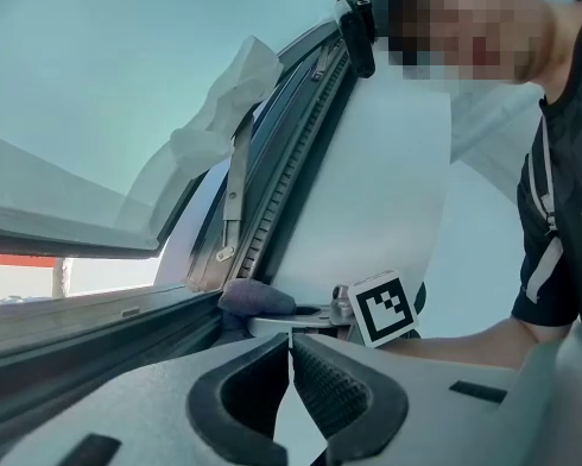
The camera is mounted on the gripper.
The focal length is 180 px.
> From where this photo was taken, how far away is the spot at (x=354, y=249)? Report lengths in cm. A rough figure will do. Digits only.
29
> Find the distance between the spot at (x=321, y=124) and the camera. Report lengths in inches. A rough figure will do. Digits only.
12
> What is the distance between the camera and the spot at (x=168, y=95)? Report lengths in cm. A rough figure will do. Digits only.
18
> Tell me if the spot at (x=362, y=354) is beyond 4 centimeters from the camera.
Yes
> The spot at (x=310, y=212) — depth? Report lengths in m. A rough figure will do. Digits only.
0.31
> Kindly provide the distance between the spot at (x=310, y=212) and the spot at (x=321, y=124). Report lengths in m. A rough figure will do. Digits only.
0.16
